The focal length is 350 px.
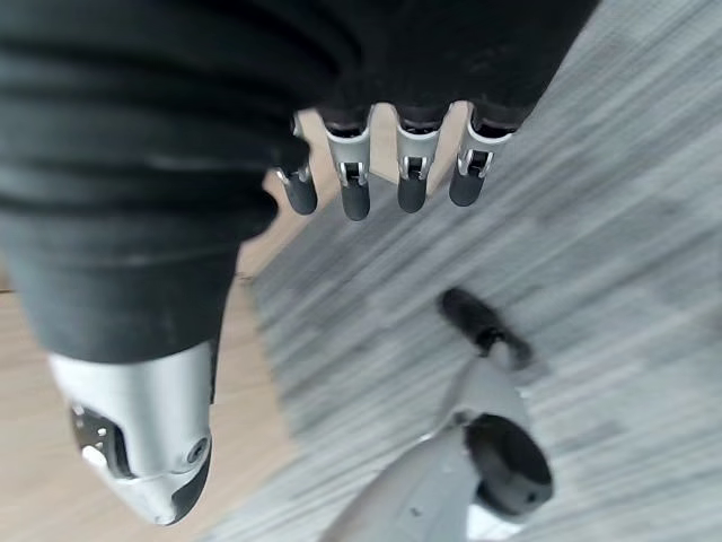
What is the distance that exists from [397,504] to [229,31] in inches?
11.05

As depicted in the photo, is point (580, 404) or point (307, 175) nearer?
point (307, 175)

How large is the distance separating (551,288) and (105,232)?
0.66 meters

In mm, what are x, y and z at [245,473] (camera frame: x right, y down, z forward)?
(-189, 356, 677)

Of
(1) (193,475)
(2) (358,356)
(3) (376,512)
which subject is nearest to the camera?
(1) (193,475)

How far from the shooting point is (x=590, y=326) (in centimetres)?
57.3

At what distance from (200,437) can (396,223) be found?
0.63 m

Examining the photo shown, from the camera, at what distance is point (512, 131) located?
127mm

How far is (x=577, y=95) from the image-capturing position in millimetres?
532

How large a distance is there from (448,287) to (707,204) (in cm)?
37.6

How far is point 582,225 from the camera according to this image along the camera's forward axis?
1.822 ft

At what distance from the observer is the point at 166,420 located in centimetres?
8.2

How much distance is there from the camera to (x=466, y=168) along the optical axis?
152 mm

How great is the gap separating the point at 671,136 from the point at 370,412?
0.70 m

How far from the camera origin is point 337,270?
0.77 m

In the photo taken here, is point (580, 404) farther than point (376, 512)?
Yes

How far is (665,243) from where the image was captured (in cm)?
51.4

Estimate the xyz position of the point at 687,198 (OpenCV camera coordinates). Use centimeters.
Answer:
(48.3, -12.5, 49.4)

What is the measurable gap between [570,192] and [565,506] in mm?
546

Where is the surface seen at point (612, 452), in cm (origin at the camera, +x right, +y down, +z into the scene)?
(44.3, 27.3, 58.4)

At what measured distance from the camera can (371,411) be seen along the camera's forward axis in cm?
78.6

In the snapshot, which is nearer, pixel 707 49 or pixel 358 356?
pixel 707 49

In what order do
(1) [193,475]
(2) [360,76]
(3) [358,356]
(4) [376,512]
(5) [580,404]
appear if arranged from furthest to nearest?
(3) [358,356] > (5) [580,404] > (4) [376,512] > (1) [193,475] > (2) [360,76]
